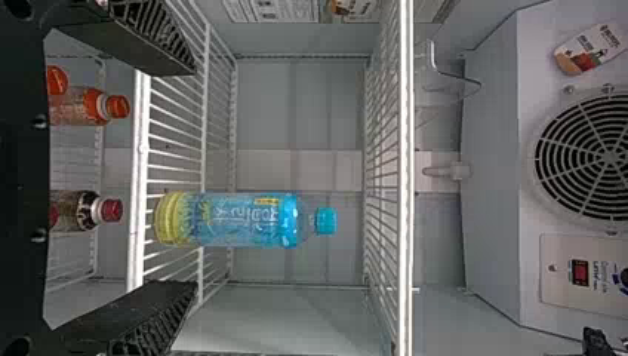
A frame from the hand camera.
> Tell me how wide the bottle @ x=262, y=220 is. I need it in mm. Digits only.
60
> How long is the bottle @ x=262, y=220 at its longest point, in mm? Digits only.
208
